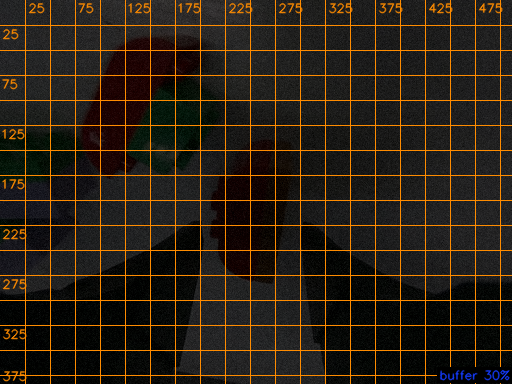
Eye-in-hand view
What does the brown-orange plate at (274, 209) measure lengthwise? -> 69 mm
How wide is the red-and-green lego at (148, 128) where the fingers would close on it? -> 49 mm
